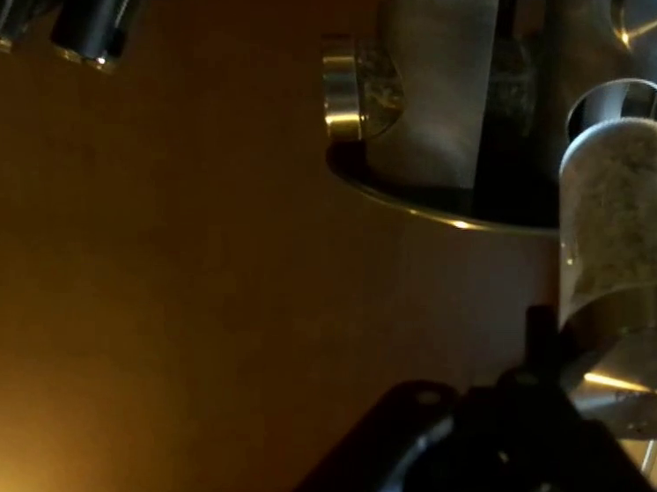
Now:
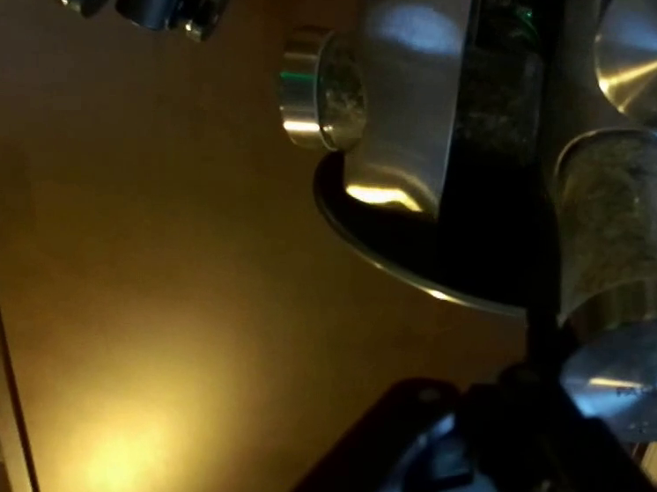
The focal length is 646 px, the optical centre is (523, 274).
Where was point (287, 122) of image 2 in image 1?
[329, 117]
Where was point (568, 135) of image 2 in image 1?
[573, 95]
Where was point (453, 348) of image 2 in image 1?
[372, 351]
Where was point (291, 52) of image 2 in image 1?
[327, 56]
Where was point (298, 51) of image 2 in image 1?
[332, 55]
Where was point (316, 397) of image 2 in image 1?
[235, 431]
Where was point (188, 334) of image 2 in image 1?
[86, 391]
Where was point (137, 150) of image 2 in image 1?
[19, 198]
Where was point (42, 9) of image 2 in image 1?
out of view
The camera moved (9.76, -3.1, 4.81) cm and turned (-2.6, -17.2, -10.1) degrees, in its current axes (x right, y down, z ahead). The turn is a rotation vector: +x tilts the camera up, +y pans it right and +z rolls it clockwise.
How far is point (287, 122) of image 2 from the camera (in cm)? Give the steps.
Match in image 1: (329, 117)
Lens distortion: small
With the camera's turn undone = (329, 117) rotated by (2.6, 17.2, 10.1) degrees = (558, 78)
Disparity in x = 558 − 287 = 271 px
Pixels from centre = 558 − 523 = 35 px
Depth = (focal length × move right − pixels from centre × move ahead) ÷ disparity = (646 × 9.76 − 35 × 4.81) ÷ 271 = (6304.96 − 168.35) ÷ 271 = 6136.61 ÷ 271 = 22.6 cm
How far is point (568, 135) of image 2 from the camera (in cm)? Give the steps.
Match in image 1: (573, 95)
Lens distortion: small
With the camera's turn undone = (573, 95) rotated by (2.6, 17.2, 10.1) degrees = (818, 78)
Disparity in x = 818 − 568 = 250 px
Pixels from centre = 818 − 523 = 295 px
Depth = (focal length × move right − pixels from centre × move ahead) ÷ disparity = (646 × 9.76 − 295 × 4.81) ÷ 250 = (6304.96 − 1418.95) ÷ 250 = 4886.01 ÷ 250 = 19.5 cm
